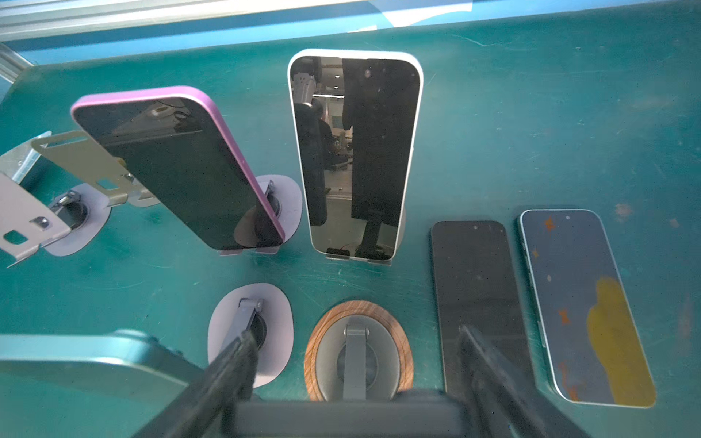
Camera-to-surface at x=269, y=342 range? approximately 23 cm
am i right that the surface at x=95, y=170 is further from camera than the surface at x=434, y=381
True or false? true
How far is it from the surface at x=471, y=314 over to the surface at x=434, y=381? approximately 6 cm
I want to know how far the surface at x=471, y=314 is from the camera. approximately 22 cm
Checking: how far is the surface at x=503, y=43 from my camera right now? approximately 34 cm
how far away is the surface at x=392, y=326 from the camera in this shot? approximately 22 cm
